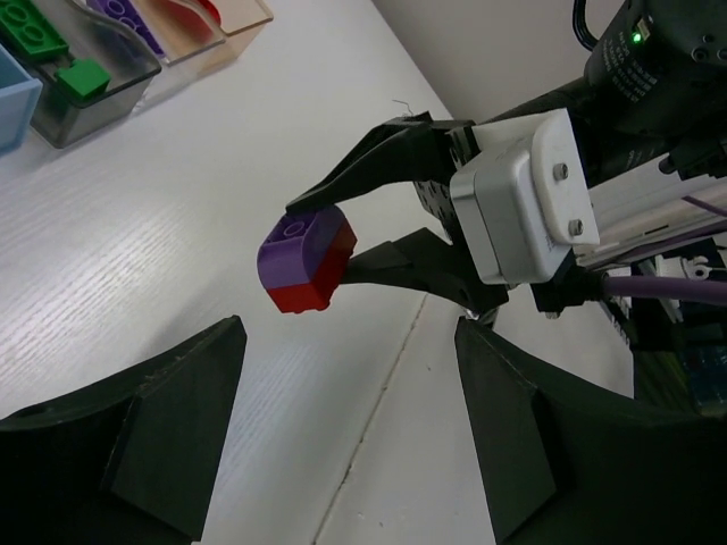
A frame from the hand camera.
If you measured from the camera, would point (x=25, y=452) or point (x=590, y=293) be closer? Looks like point (x=25, y=452).
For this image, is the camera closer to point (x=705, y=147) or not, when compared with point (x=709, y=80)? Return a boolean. False
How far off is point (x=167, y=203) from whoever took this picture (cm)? 36.9 cm from the camera.
